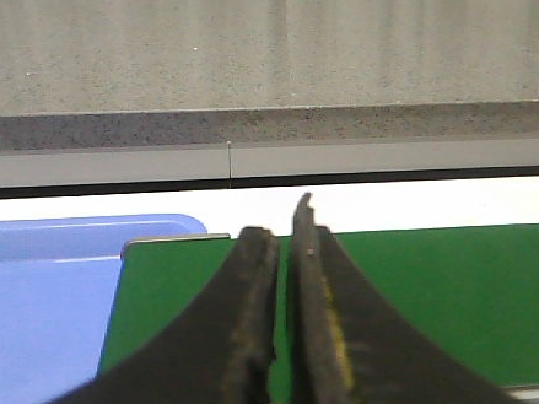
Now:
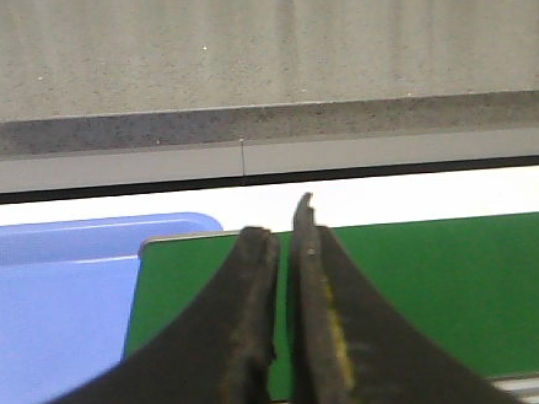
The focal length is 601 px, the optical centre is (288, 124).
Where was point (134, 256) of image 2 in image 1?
[115, 256]
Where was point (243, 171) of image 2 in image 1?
[230, 173]
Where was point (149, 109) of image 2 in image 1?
[136, 109]
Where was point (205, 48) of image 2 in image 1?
[196, 49]
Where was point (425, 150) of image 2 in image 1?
[412, 158]
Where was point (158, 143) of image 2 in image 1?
[145, 142]
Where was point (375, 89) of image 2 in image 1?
[364, 95]
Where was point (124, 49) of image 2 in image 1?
[114, 47]
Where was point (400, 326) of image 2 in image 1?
on the gripper
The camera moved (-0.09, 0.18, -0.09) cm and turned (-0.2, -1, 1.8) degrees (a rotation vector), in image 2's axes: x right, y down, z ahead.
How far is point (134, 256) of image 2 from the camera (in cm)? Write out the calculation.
Same point in image 1: (115, 256)
Lens distortion: small
Without the rotation = (115, 256) rotated by (0.2, 1, -1.8) degrees = (131, 258)
Disparity in x = 131 - 134 = -3 px, too small to triangulate
Depth by eye ≈ 53.9 cm
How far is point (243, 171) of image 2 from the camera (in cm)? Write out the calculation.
Same point in image 1: (230, 173)
Lens distortion: small
Without the rotation = (230, 173) rotated by (0.2, 1, -1.8) degrees = (242, 172)
Disparity in x = 242 - 243 = -1 px, too small to triangulate
Depth by eye ≈ 64.3 cm
